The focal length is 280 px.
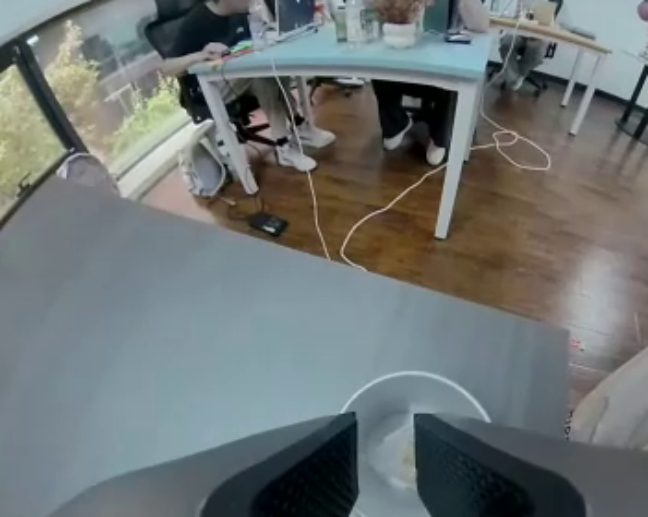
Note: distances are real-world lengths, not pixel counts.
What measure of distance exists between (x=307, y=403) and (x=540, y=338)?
204mm

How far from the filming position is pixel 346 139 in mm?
1844

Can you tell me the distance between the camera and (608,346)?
742 mm

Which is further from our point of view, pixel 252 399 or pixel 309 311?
pixel 309 311

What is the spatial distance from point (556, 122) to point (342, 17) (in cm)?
217.6

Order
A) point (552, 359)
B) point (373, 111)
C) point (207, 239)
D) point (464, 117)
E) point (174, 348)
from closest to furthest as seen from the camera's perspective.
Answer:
1. point (552, 359)
2. point (174, 348)
3. point (207, 239)
4. point (464, 117)
5. point (373, 111)

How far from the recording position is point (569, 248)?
104.5cm

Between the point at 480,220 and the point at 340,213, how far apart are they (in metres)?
0.717

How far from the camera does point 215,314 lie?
27.2 centimetres

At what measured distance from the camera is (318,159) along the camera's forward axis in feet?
5.697

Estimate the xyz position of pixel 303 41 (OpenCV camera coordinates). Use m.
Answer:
(-0.118, -0.887, 1.004)

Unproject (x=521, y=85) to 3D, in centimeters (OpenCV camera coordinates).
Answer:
(203.3, -193.8, 226.4)

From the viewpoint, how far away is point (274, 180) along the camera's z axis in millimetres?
1686

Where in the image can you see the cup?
(420, 403)

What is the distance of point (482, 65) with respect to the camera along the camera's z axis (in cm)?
63.7

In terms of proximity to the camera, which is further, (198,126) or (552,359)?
(198,126)

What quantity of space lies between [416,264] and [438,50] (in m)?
0.831

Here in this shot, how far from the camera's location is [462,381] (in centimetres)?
18.6
